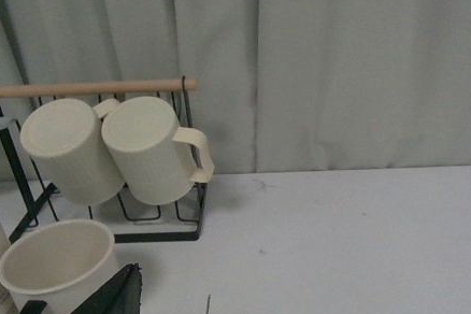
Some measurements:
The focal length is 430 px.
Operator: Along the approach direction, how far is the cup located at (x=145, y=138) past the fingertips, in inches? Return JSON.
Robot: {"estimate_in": 12}
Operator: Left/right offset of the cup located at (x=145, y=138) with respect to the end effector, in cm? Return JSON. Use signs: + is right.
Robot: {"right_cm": -12}
